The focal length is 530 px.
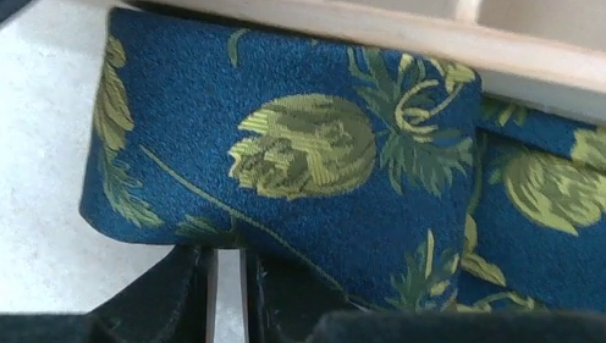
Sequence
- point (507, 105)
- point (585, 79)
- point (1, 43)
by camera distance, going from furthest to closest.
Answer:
point (1, 43) > point (507, 105) > point (585, 79)

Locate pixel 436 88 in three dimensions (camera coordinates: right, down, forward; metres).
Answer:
(0.023, -0.015, 0.098)

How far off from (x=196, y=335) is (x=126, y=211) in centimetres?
3.2

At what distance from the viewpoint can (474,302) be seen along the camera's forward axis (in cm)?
14.0

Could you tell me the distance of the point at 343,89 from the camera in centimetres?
9.9

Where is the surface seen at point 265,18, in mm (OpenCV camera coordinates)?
(-8, -30, 103)

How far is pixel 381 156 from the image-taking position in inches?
3.97

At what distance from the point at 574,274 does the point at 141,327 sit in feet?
0.351

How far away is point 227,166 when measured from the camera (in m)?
0.103

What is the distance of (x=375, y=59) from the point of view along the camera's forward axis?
97 mm

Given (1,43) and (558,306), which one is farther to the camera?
(1,43)

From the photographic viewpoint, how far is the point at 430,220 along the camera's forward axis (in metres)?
0.103

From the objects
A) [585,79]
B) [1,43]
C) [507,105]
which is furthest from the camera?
[1,43]

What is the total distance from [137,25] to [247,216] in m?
0.046

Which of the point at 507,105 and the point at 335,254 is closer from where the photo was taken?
the point at 335,254

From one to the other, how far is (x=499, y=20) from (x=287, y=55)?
0.234 feet

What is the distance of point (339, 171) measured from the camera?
0.101 metres

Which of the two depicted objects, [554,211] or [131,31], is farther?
[554,211]

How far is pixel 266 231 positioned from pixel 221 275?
0.221 ft

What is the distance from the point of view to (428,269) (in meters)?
0.104

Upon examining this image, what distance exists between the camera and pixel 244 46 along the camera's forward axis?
101 millimetres

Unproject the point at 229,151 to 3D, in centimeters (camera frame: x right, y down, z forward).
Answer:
(-1.5, -0.4, 10.3)

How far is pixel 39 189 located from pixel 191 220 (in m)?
0.100
